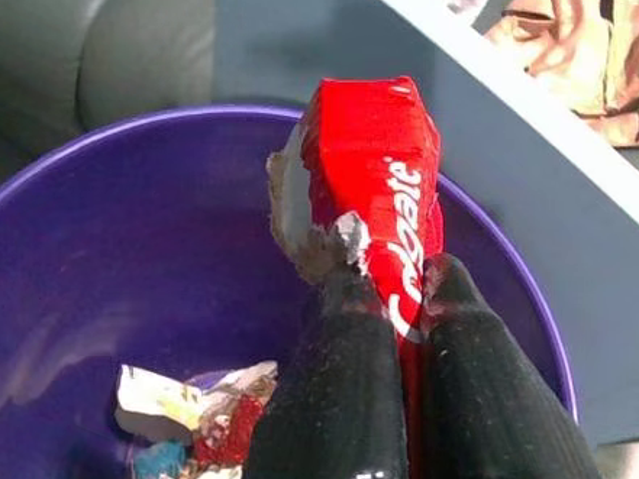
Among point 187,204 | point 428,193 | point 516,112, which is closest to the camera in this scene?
point 428,193

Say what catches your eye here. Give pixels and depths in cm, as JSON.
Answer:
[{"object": "red Colgate toothpaste box", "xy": [370, 174], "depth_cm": 10.4}, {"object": "purple rubbish bin", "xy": [10, 290], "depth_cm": 28.1}]

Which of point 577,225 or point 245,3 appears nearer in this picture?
point 577,225

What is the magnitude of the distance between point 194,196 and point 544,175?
0.185 meters

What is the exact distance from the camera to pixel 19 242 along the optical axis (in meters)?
0.272

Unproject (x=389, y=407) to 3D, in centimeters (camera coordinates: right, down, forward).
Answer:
(0.7, 1.8, 6.2)

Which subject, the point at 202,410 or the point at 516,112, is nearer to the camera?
the point at 516,112

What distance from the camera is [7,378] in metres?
0.296

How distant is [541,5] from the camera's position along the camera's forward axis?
2.107ft

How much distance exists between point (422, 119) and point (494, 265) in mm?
190

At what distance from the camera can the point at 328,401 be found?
0.061 m

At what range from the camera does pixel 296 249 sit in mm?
123

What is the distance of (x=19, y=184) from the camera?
25.2 centimetres

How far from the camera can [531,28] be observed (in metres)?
0.633

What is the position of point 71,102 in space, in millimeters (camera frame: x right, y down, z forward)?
(-230, -128, 559)

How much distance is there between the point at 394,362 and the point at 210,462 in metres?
0.408

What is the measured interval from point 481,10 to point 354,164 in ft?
2.081

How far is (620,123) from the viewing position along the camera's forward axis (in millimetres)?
570
